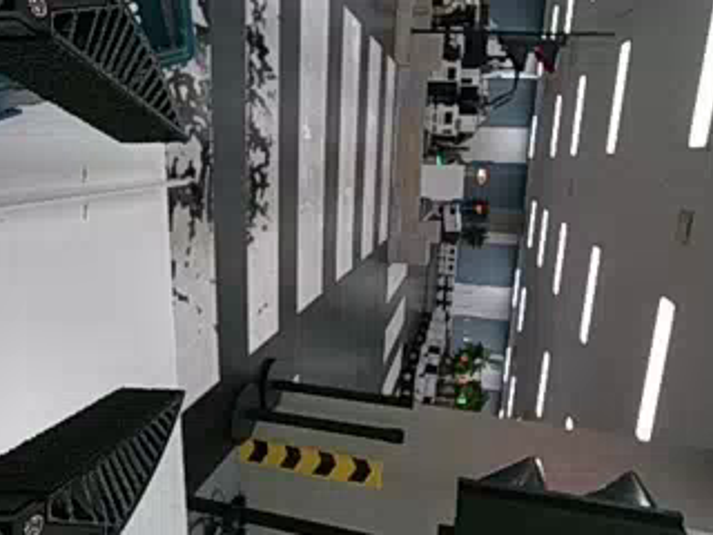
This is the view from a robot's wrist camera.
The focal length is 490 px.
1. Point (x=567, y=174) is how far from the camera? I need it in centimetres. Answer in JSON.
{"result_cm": 830.7}
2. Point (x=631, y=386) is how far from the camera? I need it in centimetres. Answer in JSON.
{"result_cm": 438.3}
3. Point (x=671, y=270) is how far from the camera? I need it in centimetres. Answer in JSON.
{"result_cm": 376.6}
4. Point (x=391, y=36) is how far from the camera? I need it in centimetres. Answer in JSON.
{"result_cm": 559.0}
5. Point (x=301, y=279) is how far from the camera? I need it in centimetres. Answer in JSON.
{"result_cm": 339.7}
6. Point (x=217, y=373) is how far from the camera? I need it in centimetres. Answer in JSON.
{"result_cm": 234.5}
